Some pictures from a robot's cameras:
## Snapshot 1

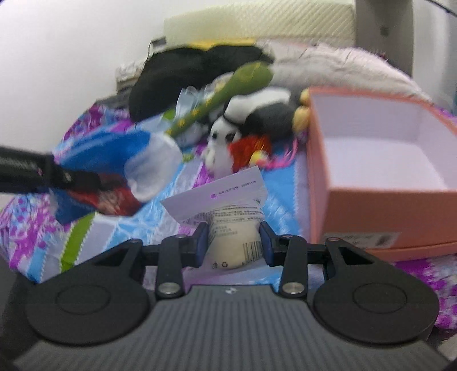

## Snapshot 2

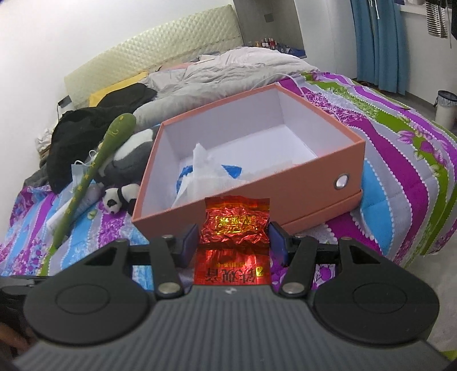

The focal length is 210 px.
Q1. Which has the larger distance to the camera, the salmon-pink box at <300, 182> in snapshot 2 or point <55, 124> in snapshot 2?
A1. point <55, 124> in snapshot 2

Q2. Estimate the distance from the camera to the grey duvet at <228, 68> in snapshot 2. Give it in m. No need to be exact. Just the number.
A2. 1.00

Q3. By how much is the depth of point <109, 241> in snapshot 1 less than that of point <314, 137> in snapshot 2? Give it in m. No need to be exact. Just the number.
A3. 0.09

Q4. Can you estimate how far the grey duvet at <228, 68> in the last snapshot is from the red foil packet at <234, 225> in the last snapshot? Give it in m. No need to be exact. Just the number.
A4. 1.04

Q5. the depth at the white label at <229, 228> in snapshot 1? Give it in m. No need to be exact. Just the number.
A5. 0.13

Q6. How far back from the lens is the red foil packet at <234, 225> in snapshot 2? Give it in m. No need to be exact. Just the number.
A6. 0.14

